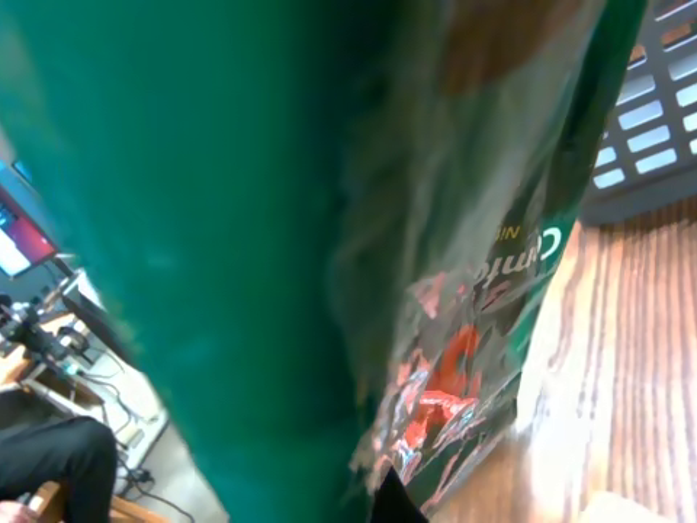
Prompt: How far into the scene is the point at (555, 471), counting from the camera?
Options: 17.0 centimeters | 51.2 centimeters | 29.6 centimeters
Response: 29.6 centimeters

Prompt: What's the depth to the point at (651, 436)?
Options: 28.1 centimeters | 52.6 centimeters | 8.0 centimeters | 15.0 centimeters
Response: 28.1 centimeters

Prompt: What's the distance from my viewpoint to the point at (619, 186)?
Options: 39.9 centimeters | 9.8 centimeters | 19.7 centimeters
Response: 39.9 centimeters

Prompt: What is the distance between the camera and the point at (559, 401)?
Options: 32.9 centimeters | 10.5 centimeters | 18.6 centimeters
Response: 32.9 centimeters

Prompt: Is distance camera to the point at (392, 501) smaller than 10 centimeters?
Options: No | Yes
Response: Yes

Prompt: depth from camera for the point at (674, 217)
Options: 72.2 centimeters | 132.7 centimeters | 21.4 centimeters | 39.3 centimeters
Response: 39.3 centimeters

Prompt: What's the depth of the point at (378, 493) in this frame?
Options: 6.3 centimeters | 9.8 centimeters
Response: 6.3 centimeters

